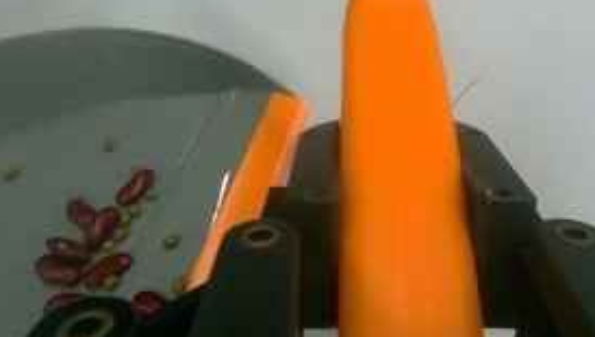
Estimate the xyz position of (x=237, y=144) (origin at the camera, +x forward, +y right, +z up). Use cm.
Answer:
(20.3, -2.5, 1.0)

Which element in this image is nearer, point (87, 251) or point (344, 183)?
point (344, 183)

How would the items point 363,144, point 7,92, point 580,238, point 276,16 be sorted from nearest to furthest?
point 580,238 → point 363,144 → point 7,92 → point 276,16

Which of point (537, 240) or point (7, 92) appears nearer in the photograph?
point (537, 240)

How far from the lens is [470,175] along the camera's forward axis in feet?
0.265

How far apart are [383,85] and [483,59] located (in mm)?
145

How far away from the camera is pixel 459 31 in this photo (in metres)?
0.229

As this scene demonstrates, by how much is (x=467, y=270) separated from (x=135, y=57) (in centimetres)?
18.2

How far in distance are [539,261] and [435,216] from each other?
0.72 inches

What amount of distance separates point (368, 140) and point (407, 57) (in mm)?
25

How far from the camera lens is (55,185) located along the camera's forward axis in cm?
20.1

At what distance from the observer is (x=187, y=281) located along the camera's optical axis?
17.2cm

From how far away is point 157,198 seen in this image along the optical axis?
0.633 ft

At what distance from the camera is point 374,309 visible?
0.239ft

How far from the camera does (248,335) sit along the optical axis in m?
0.054

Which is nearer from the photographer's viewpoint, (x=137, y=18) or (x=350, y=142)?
(x=350, y=142)

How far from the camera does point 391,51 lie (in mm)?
104

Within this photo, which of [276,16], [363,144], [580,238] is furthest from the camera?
[276,16]

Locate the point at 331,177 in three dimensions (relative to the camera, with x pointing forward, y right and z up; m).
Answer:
(0.085, 0.006, -0.001)

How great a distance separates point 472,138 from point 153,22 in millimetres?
206

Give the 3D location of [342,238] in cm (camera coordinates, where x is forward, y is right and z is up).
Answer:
(8.1, 0.8, -1.2)

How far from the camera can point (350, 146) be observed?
0.091 m

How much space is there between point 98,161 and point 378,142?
0.152m
